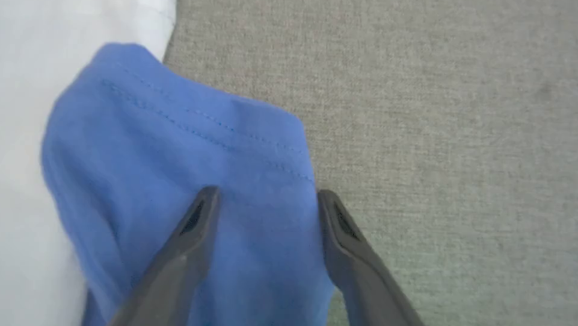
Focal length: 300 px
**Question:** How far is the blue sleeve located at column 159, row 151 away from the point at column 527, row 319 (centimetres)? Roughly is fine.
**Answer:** 13

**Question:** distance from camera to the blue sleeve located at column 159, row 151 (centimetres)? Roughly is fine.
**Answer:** 9

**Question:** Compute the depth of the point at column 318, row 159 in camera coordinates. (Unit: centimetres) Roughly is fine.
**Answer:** 10

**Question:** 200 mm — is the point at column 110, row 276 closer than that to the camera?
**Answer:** yes

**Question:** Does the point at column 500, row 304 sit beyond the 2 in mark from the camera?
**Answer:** yes

